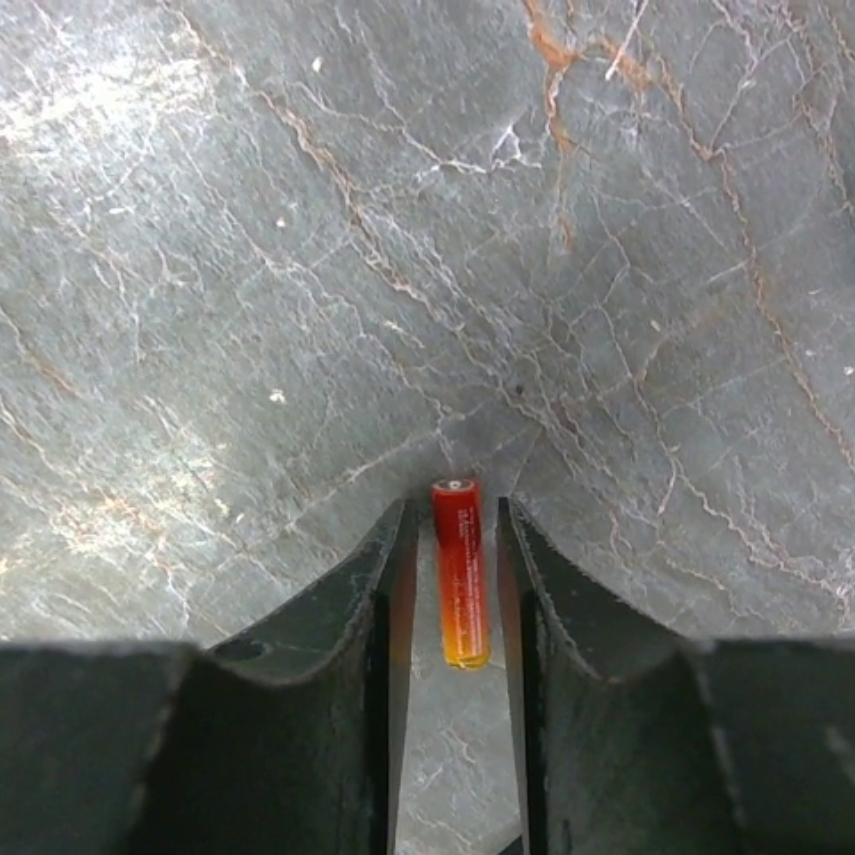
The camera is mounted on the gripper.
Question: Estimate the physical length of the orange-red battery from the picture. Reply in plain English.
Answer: The object referred to as the orange-red battery is roughly 0.043 meters long.

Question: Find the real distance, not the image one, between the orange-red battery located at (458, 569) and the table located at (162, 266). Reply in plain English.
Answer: A string stretched from the orange-red battery to the table would measure 0.084 meters.

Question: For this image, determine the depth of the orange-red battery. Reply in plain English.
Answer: In this image, the depth of the orange-red battery is roughly 0.149 meters.

